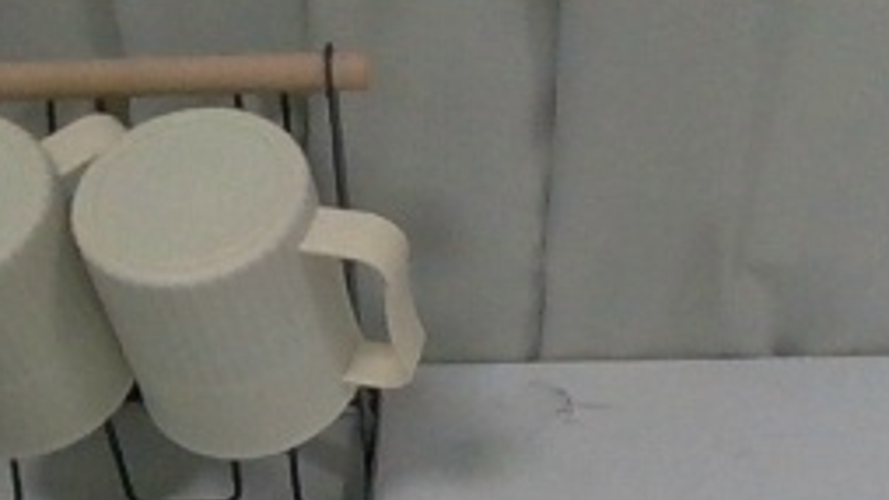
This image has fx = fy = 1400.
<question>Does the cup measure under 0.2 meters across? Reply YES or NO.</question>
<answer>YES</answer>
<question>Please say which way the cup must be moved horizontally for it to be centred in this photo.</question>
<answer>Right</answer>
